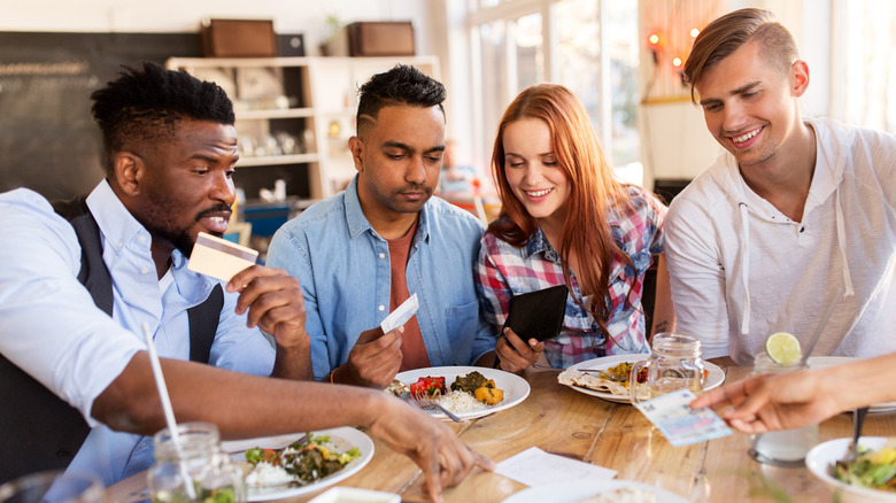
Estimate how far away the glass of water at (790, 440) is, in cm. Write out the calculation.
Edge pixels: (765, 353), (763, 462)
Real span ~ 18.5 cm
Apparent span = sqrt((765 - 763)**2 + (462 - 353)**2) = 109 px
Focal length ~ 720 px
Depth = focal length * real span / apparent span = 720 * 18.5 / 109 = 122.2 cm
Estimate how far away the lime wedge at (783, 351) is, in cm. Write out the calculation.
Edge pixels: (765, 350), (801, 350)
Real span ~ 6.4 cm
Apparent span = 801 - 765 = 36 px
Depth = focal length * real span / apparent span = 720 * 6.4 / 36 = 128.0 cm
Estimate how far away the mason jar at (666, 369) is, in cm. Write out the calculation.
Edge pixels: (631, 370), (704, 370)
Real span ~ 14.4 cm
Apparent span = 704 - 631 = 73 px
Depth = focal length * real span / apparent span = 720 * 14.4 / 73 = 142.0 cm
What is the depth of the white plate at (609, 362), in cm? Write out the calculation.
Edge pixels: (565, 384), (721, 384)
Real span ~ 35.4 cm
Apparent span = 721 - 565 = 156 px
Depth = focal length * real span / apparent span = 720 * 35.4 / 156 = 163.4 cm
